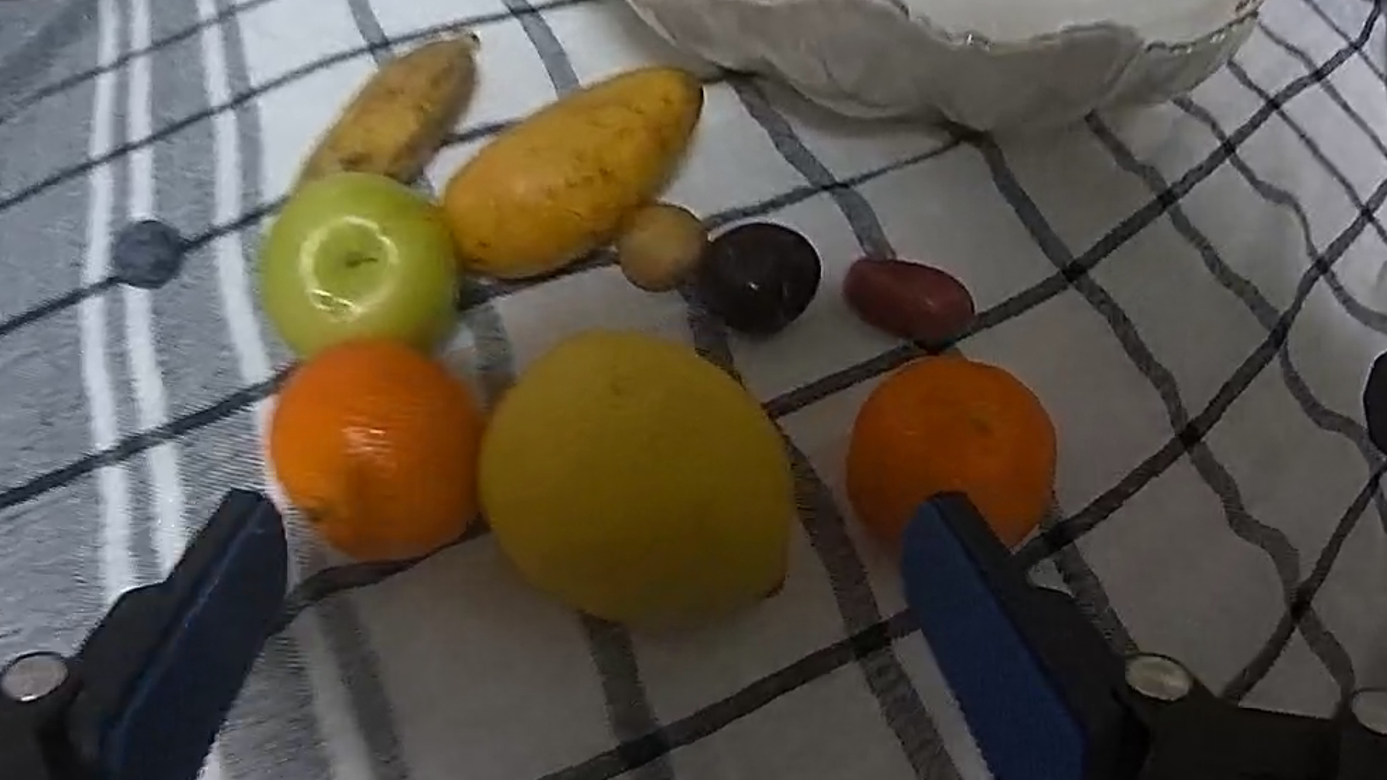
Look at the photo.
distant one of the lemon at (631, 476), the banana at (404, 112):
banana
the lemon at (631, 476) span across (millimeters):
58
